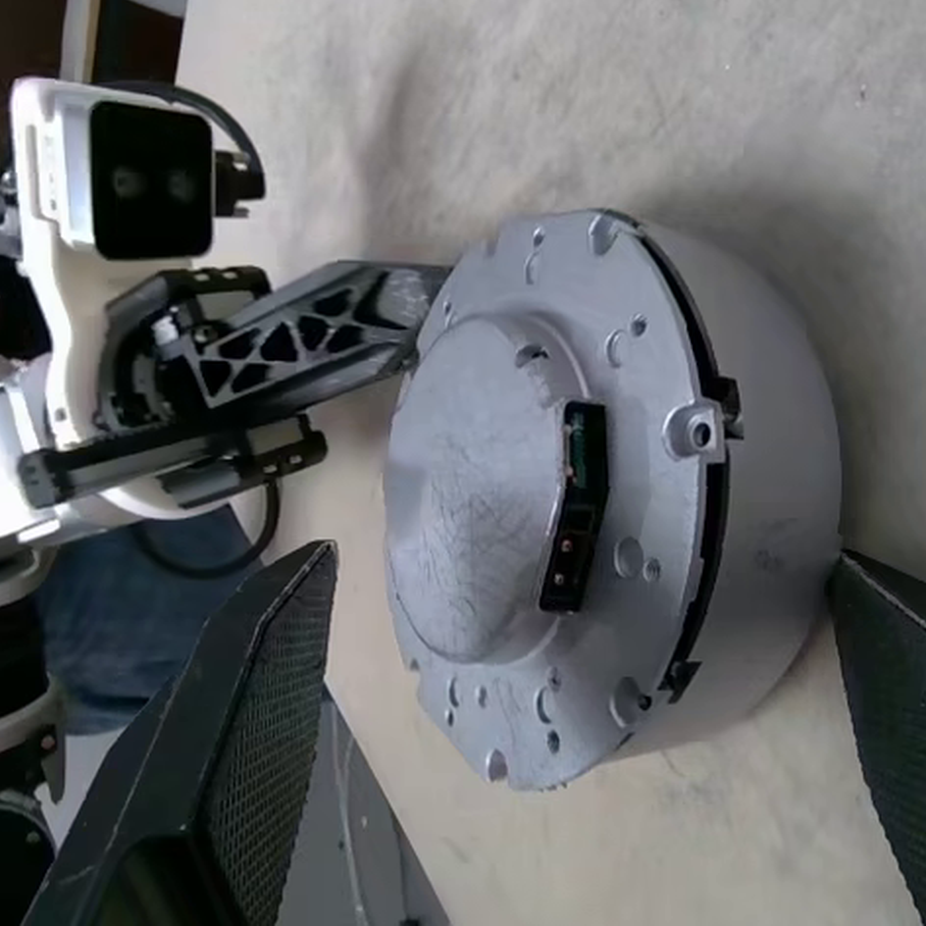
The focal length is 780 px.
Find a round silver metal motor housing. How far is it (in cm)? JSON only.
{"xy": [579, 308], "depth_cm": 10.7}
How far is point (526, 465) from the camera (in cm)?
10.2
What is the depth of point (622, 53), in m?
0.153
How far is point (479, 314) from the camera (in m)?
0.119
